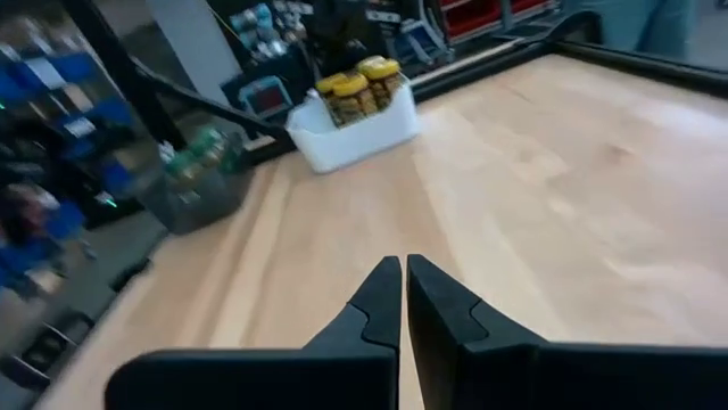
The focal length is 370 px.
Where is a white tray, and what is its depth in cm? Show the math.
Position in the image: (334, 147)
Edge pixels: (296, 143), (413, 102)
Size in pixels = sqrt((413 - 296)^2 + (143 - 102)^2) = 124 px
True size ≈ 18.4 cm
Distance = focal length * true size / size in pixels = 370 * 18.4 / 124 = 54.9 cm
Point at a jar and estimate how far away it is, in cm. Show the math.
Position in the image: (355, 98)
Edge pixels: (346, 81), (360, 118)
Size in pixels = sqrt((360 - 346)^2 + (118 - 81)^2) = 40 px
True size ≈ 5.6 cm
Distance = focal length * true size / size in pixels = 370 * 5.6 / 40 = 51.8 cm
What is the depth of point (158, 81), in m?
0.65
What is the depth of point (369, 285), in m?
0.09
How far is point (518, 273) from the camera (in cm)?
27.5
